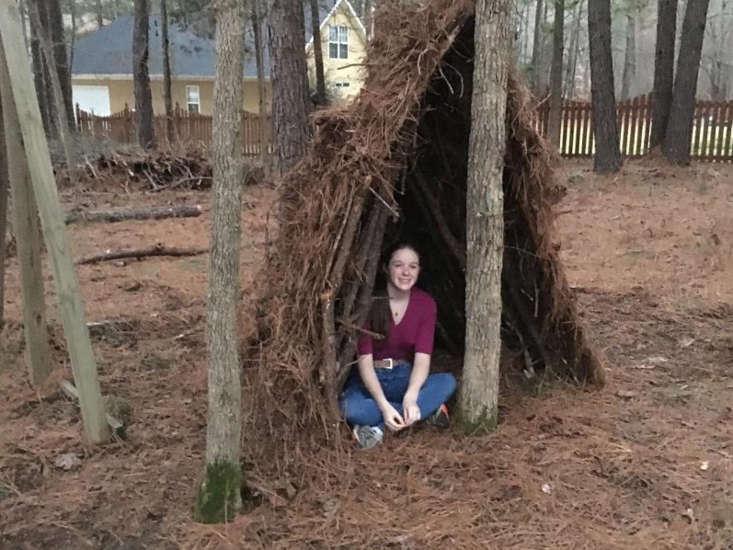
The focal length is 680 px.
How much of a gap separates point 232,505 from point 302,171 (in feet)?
5.77

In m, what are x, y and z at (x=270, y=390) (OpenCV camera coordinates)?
(-0.50, 0.60, 3.56)

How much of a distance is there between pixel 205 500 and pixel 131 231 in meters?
7.20

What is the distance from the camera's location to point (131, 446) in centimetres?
385

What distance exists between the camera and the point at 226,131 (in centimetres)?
280

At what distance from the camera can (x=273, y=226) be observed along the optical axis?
9882mm

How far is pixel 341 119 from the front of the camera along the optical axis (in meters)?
3.53

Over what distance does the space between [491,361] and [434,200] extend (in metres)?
1.15

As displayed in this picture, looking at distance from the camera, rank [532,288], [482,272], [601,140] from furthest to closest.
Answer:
[601,140], [532,288], [482,272]

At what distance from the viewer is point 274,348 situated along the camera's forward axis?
3568 millimetres

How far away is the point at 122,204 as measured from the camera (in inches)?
457

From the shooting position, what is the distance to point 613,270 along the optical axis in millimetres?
7308

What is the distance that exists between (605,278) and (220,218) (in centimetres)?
523

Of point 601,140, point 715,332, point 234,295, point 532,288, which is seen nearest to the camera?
point 234,295

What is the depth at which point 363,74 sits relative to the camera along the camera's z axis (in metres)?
3.82

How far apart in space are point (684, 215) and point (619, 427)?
6737 mm

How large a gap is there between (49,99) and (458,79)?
1928 centimetres

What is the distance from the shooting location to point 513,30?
3.51 meters

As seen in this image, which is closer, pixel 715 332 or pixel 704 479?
pixel 704 479

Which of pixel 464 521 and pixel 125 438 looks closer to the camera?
pixel 464 521

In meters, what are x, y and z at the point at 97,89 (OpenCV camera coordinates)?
(-13.52, -9.34, 34.34)

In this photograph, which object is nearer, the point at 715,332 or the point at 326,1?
the point at 715,332

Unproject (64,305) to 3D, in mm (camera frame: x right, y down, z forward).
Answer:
(-1606, 163, 3655)
